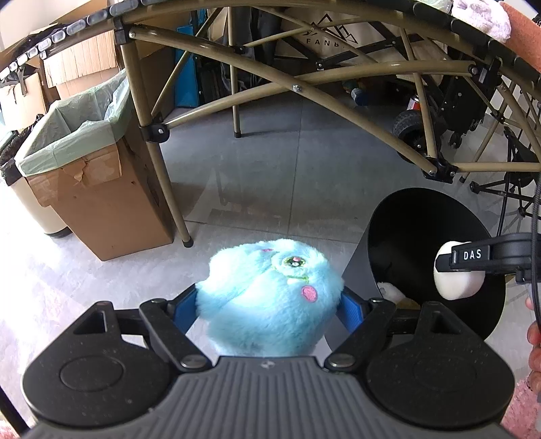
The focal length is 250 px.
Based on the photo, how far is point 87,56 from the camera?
1.621 feet

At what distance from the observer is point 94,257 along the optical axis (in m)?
0.526

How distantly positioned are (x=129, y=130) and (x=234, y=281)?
351 mm

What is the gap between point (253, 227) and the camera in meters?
0.588

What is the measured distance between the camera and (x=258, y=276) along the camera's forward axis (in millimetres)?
119

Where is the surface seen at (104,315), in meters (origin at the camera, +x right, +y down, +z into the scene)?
(-0.062, 0.034, 0.076)

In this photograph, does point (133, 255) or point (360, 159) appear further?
point (360, 159)

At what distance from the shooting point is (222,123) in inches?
33.25

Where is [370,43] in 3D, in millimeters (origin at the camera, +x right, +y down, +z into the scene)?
(282, -508, 525)

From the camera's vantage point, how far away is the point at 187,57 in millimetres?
353

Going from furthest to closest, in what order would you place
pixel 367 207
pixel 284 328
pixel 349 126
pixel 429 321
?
pixel 349 126 > pixel 367 207 > pixel 284 328 > pixel 429 321

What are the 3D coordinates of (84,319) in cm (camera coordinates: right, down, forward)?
(-6.9, 3.5, 7.0)

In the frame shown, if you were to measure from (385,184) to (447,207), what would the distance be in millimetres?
402

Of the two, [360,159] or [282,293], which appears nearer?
[282,293]

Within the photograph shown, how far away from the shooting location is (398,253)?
0.408 metres

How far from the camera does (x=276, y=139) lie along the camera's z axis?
78.7 centimetres

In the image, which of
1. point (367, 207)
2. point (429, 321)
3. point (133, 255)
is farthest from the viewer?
point (367, 207)

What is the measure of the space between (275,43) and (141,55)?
0.405 meters

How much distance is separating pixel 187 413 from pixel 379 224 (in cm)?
33.1

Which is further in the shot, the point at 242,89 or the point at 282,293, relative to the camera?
the point at 242,89

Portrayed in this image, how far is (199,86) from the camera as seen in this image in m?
0.817

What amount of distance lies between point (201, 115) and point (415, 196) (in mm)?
302

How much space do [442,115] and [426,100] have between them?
0.446m
